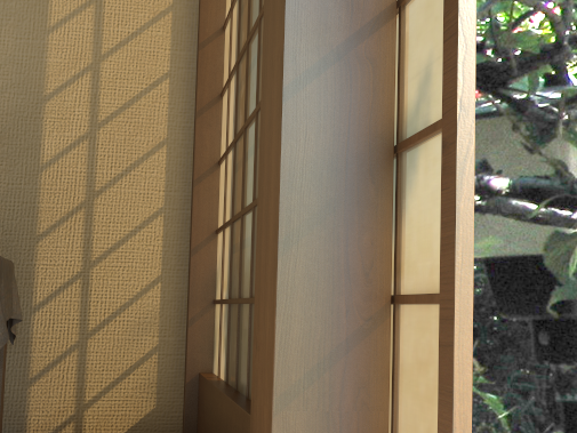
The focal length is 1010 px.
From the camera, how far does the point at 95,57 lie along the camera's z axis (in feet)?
12.2

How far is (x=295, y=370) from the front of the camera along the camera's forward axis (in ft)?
5.27

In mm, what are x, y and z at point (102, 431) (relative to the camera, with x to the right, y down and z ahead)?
(-652, 755, 3605)

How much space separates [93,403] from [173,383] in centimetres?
28

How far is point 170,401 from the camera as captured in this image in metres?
3.65

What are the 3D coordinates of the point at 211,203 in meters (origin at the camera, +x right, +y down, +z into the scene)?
(-0.27, -0.05, 3.66)

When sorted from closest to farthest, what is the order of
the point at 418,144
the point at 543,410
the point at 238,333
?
1. the point at 418,144
2. the point at 238,333
3. the point at 543,410

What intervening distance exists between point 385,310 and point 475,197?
21.9ft

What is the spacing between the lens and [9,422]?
3.56 metres

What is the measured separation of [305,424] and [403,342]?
8.0 inches

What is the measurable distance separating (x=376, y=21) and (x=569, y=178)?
6.44 meters

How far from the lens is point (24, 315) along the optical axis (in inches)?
142

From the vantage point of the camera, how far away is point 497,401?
311 inches

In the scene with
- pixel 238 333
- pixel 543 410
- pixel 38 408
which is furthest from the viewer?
pixel 543 410

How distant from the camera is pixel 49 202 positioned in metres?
3.64

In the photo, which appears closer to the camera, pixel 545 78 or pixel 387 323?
pixel 387 323

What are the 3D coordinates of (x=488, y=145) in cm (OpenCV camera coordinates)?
(162, -57, 814)

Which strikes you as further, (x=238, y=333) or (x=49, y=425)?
(x=49, y=425)

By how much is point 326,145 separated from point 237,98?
1.57m

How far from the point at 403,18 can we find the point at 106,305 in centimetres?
222

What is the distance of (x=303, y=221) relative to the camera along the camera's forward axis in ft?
5.35

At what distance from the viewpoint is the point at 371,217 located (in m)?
1.65

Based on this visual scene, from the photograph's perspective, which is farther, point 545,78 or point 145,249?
point 545,78
